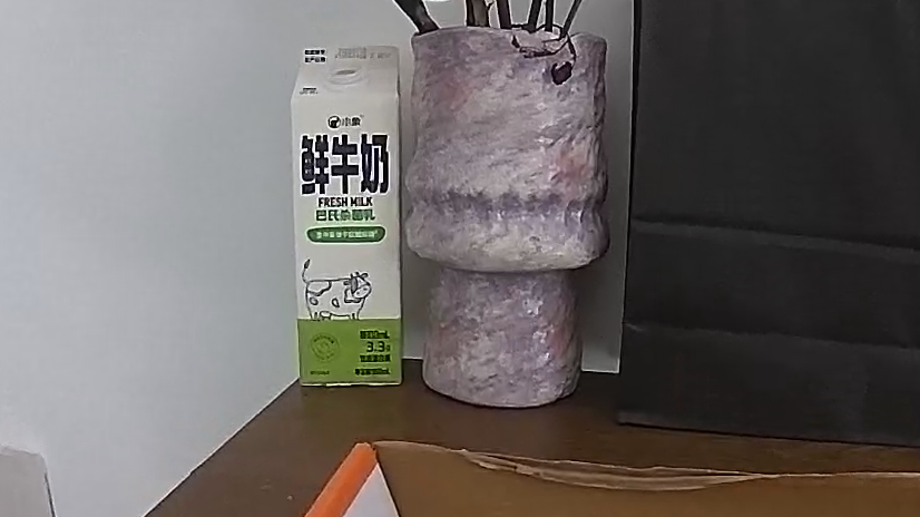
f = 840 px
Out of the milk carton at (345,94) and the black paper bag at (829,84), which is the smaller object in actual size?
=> The milk carton.
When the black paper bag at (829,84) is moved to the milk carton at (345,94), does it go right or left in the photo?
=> Left.
